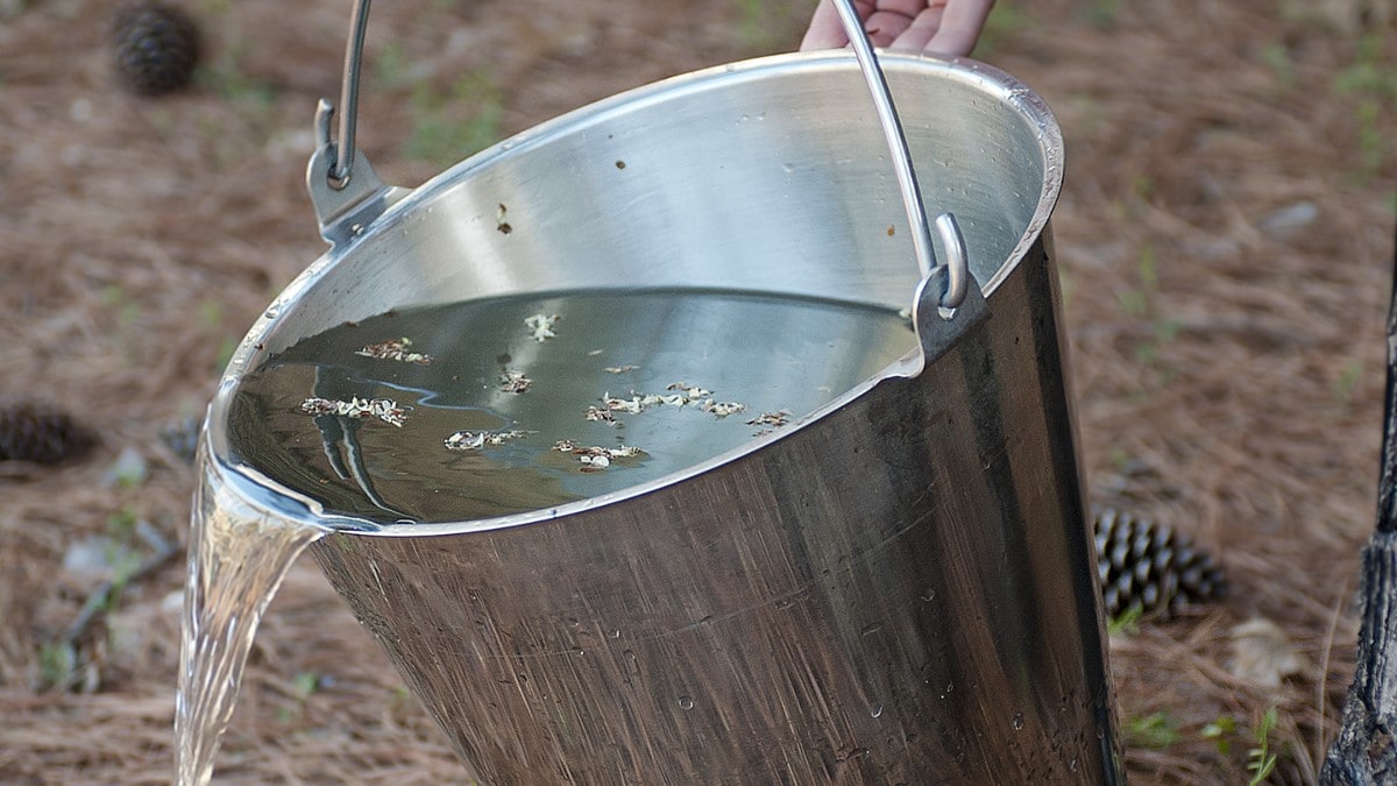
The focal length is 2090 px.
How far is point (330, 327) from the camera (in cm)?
85.4
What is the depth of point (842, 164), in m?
0.907
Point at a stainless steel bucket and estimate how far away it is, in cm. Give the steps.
Pixel: (774, 535)
Edges: (320, 157), (1117, 779)
Size in pixels = √((1117 − 320)² + (779 − 157)²) = 1011 px
Actual size ≈ 34.4 cm
Distance = focal length × actual size ÷ size in pixels = 2090 × 34.4 ÷ 1011 = 71.1 cm
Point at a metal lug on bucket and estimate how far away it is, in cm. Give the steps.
Pixel: (948, 297)
Edges: (935, 361), (955, 217)
Size in pixels = √((955 − 935)² + (361 − 217)²) = 145 px
Actual size ≈ 4.6 cm
Distance = focal length × actual size ÷ size in pixels = 2090 × 4.6 ÷ 145 = 66.3 cm
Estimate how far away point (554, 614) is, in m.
0.680
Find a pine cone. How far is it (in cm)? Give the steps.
Pixel: (1151, 567)
Edges: (1097, 544), (1221, 595)
Size in pixels = √((1221 − 1097)² + (595 − 544)²) = 134 px
Actual size ≈ 6.7 cm
Distance = focal length × actual size ÷ size in pixels = 2090 × 6.7 ÷ 134 = 104.5 cm
